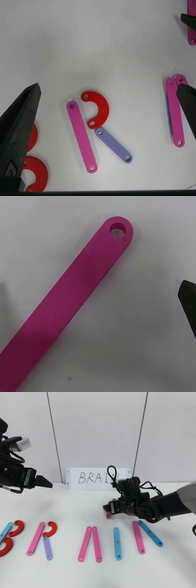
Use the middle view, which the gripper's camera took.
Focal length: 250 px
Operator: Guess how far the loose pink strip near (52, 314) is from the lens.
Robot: 0.126 m.
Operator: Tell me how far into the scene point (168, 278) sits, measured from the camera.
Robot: 0.143 m.
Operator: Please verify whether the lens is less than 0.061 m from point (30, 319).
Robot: No.
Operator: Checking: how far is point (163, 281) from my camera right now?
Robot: 0.143 m.
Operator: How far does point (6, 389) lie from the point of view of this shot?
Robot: 0.116 m.
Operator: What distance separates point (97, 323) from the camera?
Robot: 0.135 m.
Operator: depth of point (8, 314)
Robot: 0.132 m.
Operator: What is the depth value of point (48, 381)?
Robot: 0.127 m.
